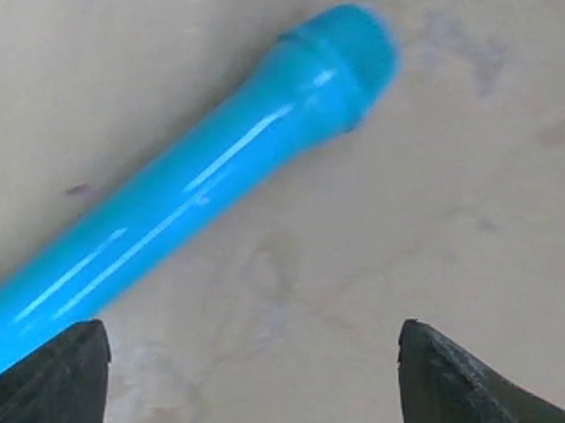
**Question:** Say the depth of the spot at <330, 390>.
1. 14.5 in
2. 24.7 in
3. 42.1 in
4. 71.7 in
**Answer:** 1. 14.5 in

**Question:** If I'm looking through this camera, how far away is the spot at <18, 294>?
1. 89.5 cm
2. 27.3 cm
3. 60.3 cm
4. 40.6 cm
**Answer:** 2. 27.3 cm

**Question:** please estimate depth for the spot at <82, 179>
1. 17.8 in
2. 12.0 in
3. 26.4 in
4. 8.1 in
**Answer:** 2. 12.0 in

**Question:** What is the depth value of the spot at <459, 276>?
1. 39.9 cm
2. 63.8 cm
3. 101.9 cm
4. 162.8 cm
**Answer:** 1. 39.9 cm

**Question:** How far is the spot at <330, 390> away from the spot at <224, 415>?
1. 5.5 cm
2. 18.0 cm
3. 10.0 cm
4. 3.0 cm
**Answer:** 1. 5.5 cm

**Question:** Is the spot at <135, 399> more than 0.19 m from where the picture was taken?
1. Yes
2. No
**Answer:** 1. Yes

